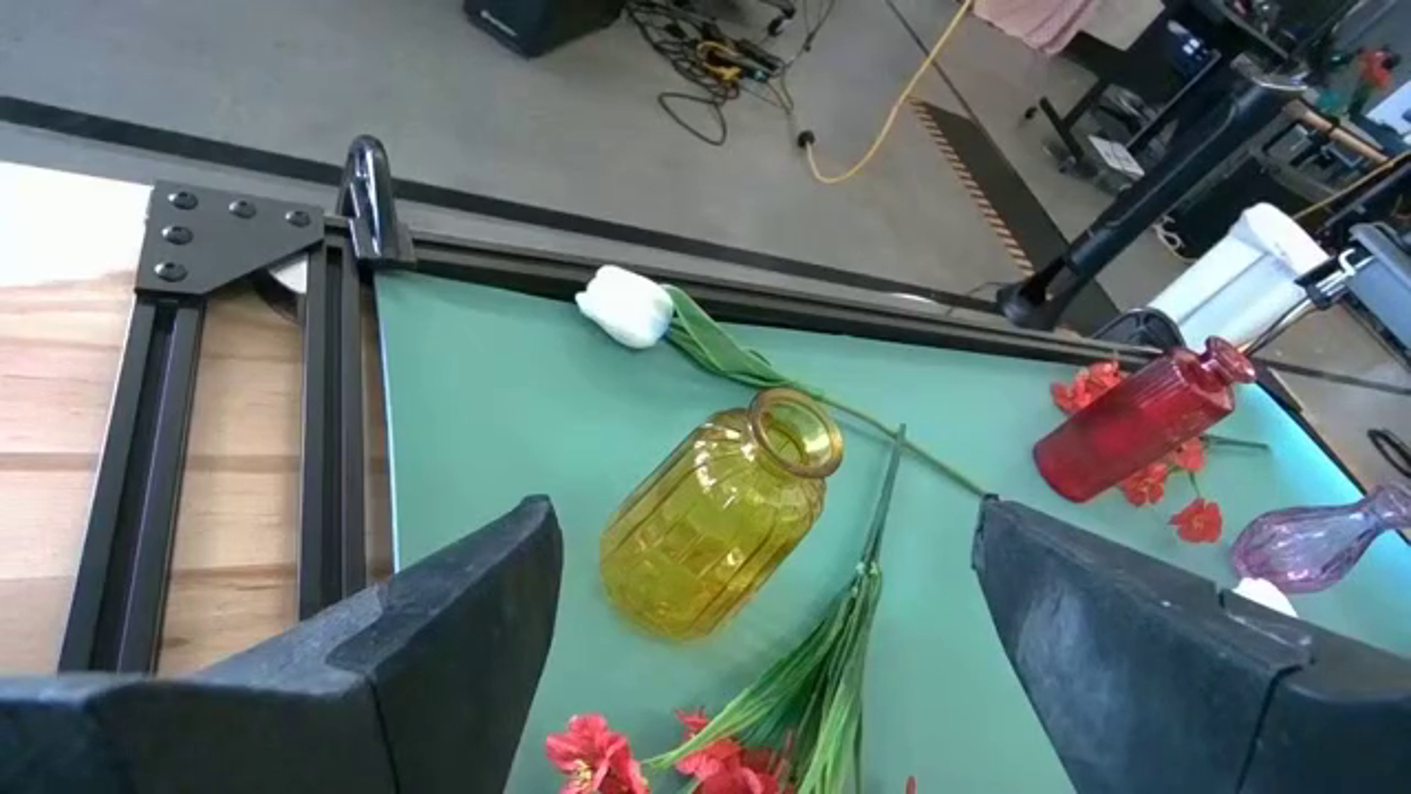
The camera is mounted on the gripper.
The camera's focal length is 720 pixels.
Operator: Width across the white tulip near [625, 301], please. A rough figure will do.
Robot: 0.05 meters
Operator: Camera-wise, the red vase near [1158, 409] or the purple vase near [1301, 543], which is closer?
Robot: the red vase
Operator: check: width of the red vase near [1158, 409] < 0.08 meters? Return a boolean.
Robot: true
Operator: Distance between the red flower near [589, 750] and the red vase near [1158, 409] please
A rough figure will do.
Robot: 0.39 meters
Operator: Need depth of the white tulip near [625, 301] from the camera. A rough figure will do.
Robot: 0.36 meters
